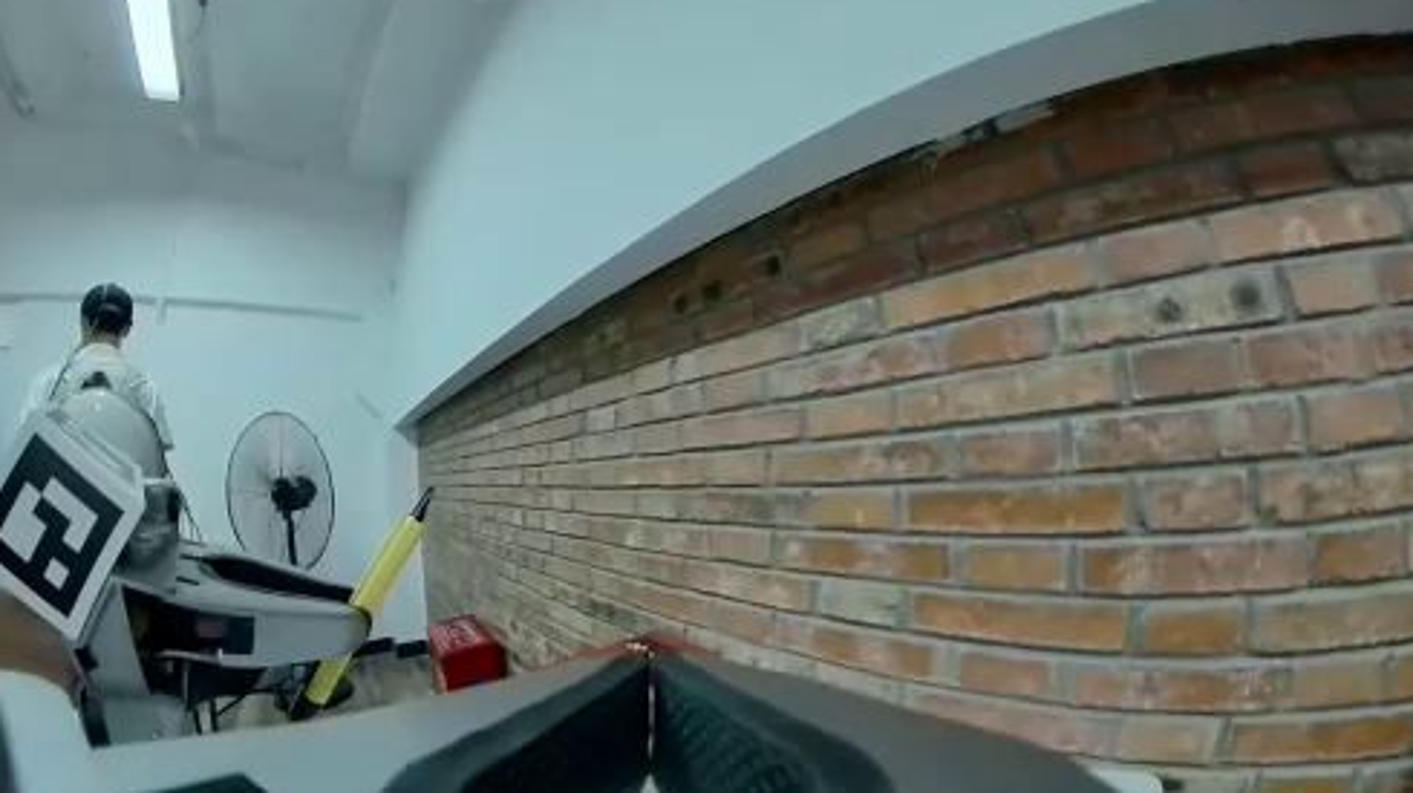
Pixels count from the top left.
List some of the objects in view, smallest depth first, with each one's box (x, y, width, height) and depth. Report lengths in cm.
- red box: [430, 614, 75, 78]; 121.9 cm
- black electric fan: [228, 412, 107, 156]; 158.7 cm

